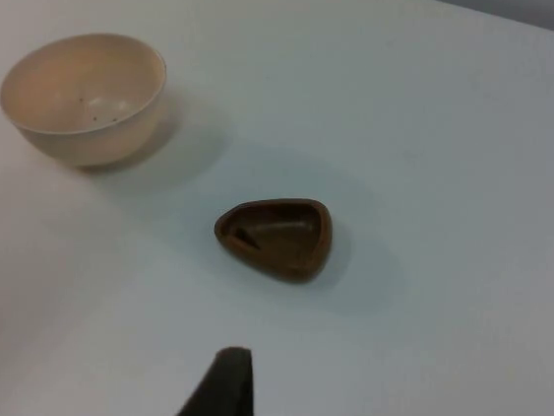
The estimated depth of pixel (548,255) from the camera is 477 mm.
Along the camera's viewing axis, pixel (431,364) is 417 mm out.
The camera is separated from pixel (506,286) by 459 mm.
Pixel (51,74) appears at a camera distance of 581 mm.
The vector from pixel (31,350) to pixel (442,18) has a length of 566 mm.
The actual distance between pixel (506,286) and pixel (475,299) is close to 28 mm.
